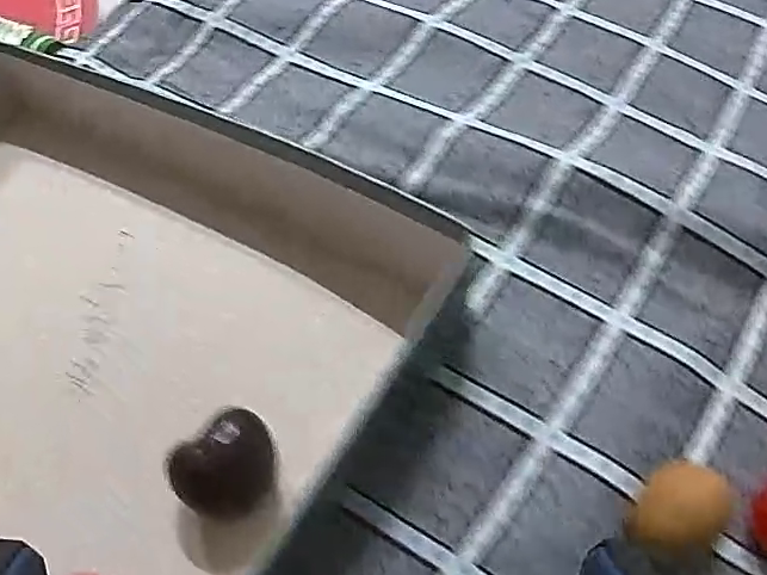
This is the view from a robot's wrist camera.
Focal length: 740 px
### If the dark plum swapped spots with whatever lies at the centre of the frame, would the dark plum head right or left?
right

### The dark plum lands on which side, left or right, if the image is flipped side-to-side?
right

### Moving the shallow beige tray near <210, 134> which way, right or left, would make it less off-centre in the picture?
right

